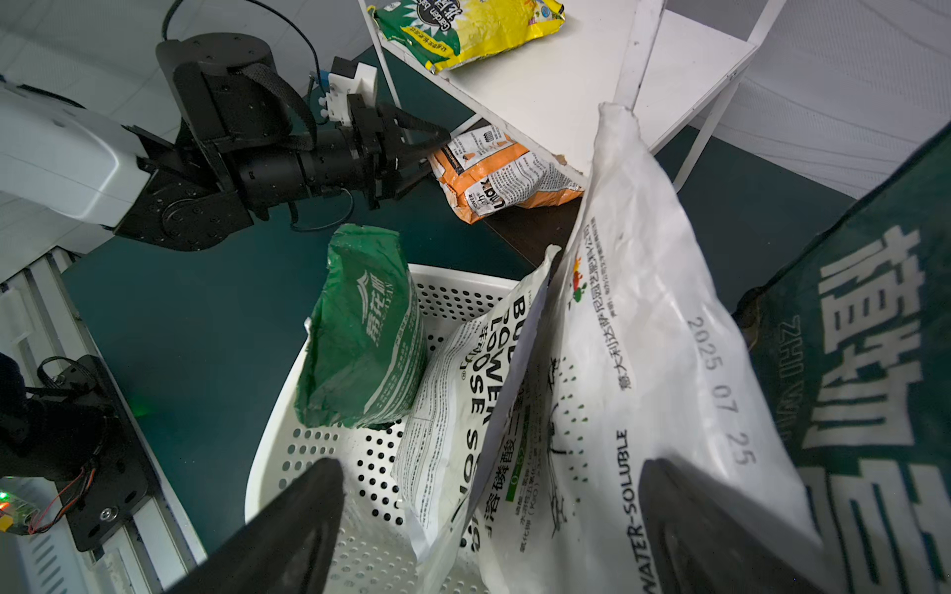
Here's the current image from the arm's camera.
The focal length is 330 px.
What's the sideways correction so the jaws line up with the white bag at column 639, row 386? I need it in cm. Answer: Probably 5.0 cm right.
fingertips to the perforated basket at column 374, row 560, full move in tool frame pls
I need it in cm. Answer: Looks like 8.8 cm left, 20.9 cm down and 8.5 cm forward.
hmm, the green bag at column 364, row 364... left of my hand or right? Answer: Left, I think.
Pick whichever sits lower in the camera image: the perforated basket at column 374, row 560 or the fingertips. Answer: In the camera image, the perforated basket at column 374, row 560 appears lower than the fingertips.
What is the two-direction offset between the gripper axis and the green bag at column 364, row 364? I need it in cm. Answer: To center the green bag at column 364, row 364 on the tool axis, the gripper moves 7.7 cm left and 4.5 cm down.
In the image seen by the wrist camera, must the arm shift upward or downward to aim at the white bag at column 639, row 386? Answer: Camera frame says up.
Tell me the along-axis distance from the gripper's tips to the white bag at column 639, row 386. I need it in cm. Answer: The white bag at column 639, row 386: 2.2 cm.
